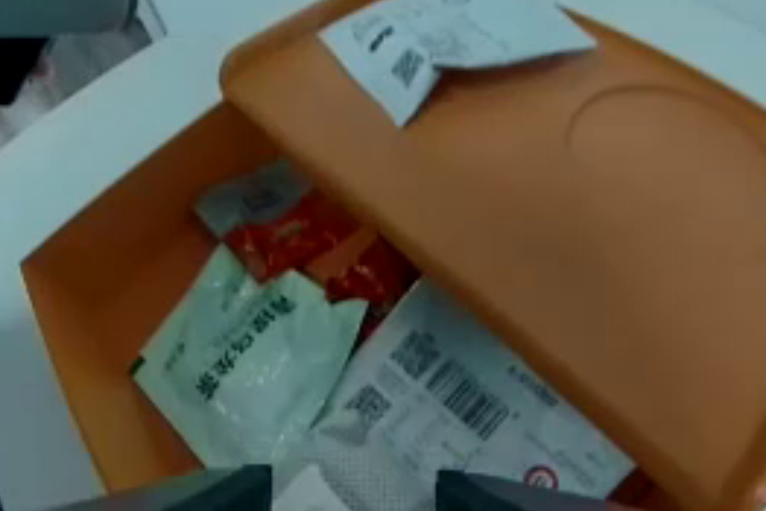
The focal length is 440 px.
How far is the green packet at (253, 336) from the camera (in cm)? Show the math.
Actual span ≈ 8.6 cm
Endpoints: (195, 455), (286, 272)
Span in the image = √((286 - 195)² + (455 - 272)²) = 204 px
Distance = focal length · actual span / span in the image = 440 · 8.6 / 204 = 18.5 cm
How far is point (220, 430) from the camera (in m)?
0.165
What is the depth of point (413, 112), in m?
0.154
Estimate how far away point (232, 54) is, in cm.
18.8
